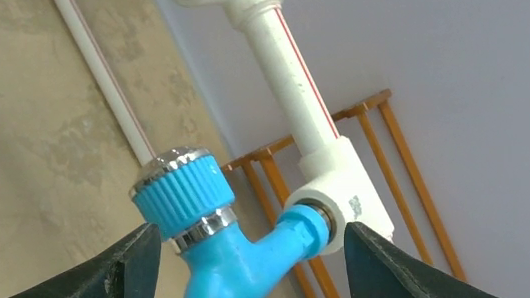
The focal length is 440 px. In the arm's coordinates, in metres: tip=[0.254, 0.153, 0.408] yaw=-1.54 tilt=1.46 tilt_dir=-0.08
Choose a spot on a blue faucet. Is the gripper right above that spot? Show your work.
Blue faucet: pixel (182, 195)
Where the gripper would land: (202, 250)
Gap right in the image ≈ -0.014 m
Gap up in the image ≈ 0.016 m
Image right, in the arm's axes = (cos(yaw), sin(yaw)) = (cos(-1.54), sin(-1.54)) = (0.031, -1.000)
Image up, in the arm's axes = (-sin(yaw), cos(yaw)) = (1.000, 0.031)
Move = gap right × image right + gap up × image up = -0.014 × (0.031, -1.000) + 0.016 × (1.000, 0.031) = (0.016, 0.014) m
Target = tip + move = (0.254, 0.153) + (0.016, 0.014) = (0.270, 0.167) m
Length of the move = √(0.016² + 0.014²) = 0.021 m
Lined up (within 0.02 m)? 0.021 ≥ 0.02, so no
